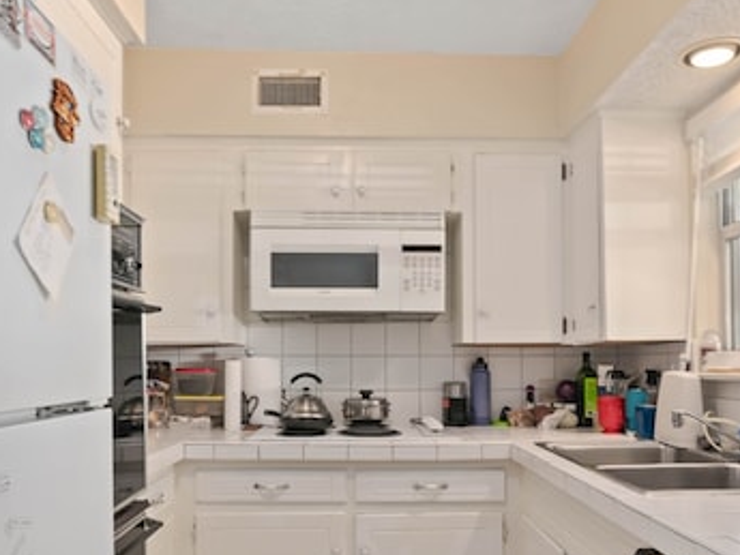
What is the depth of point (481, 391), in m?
2.830
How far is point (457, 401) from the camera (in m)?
2.787
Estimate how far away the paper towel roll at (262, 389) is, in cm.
267.6
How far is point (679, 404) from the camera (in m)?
2.008
